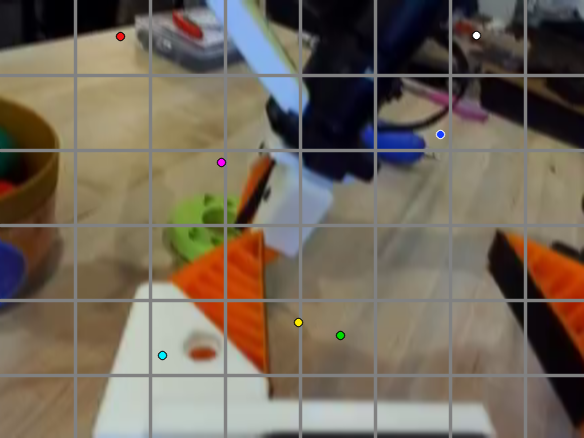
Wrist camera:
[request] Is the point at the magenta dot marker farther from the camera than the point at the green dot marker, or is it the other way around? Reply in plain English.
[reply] The point at the magenta dot marker, by depth.
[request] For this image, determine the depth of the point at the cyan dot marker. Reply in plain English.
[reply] Looks like 0.103 meters.
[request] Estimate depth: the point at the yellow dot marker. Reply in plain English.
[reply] Roughly 0.376 meters.
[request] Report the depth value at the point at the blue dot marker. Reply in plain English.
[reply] The point at the blue dot marker sits about 0.770 meters away.
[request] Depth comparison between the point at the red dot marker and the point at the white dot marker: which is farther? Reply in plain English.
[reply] The farther one is the point at the white dot marker.
